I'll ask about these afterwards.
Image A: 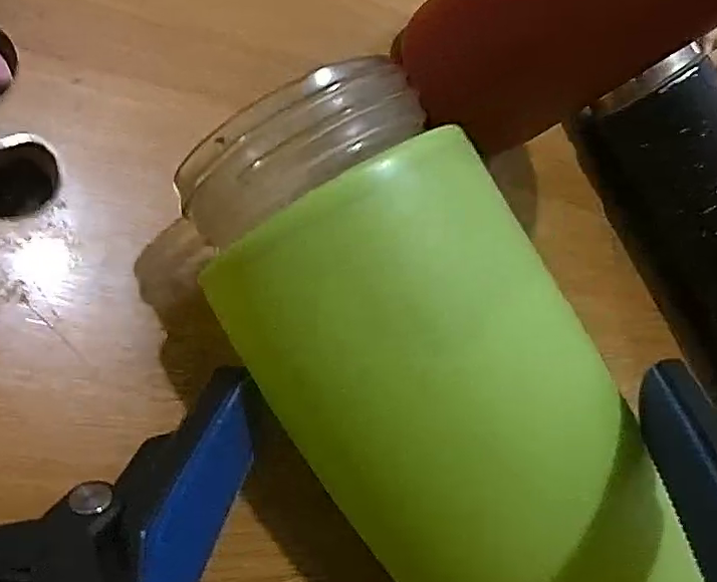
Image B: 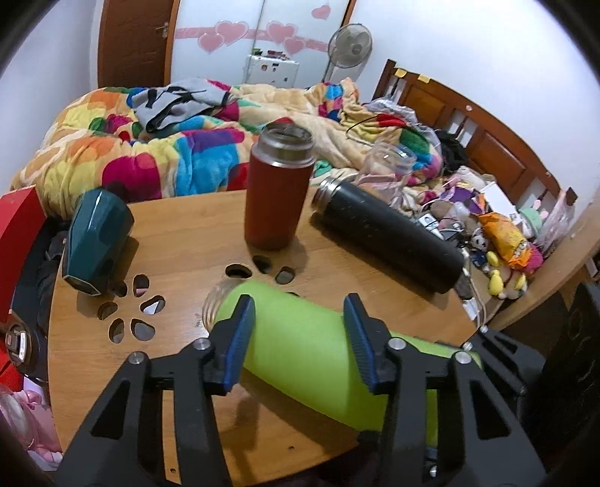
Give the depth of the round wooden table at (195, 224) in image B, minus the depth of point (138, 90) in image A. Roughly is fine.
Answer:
117 millimetres
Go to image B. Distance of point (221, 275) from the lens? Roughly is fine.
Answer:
221 millimetres
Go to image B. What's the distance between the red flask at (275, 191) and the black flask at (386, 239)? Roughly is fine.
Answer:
142 millimetres
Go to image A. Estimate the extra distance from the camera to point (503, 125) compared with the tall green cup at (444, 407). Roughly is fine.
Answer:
86 millimetres
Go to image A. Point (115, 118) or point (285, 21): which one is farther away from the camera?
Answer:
point (285, 21)
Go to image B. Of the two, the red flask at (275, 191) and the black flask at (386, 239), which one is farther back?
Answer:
the black flask
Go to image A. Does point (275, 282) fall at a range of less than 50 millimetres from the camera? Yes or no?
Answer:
no
